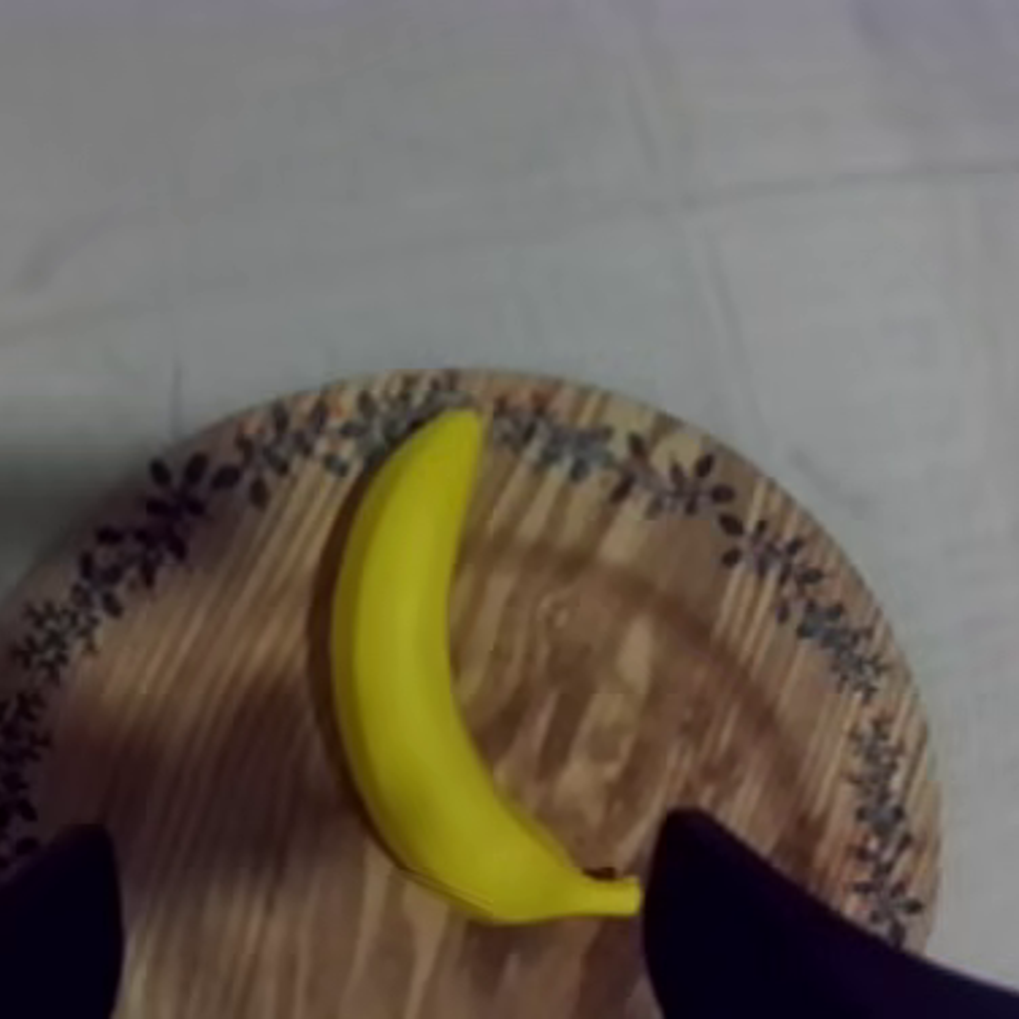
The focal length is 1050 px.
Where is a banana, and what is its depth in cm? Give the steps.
Location: (472, 846)
Endpoints: (377, 479), (526, 923)
Size in the image = sqrt((526 - 377)^2 + (923 - 479)^2) = 468 px
True size ≈ 14.6 cm
Depth = focal length * true size / size in the image = 1050 * 14.6 / 468 = 32.8 cm
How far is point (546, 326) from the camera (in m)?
0.36
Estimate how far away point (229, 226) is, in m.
0.35
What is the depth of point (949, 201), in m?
0.37
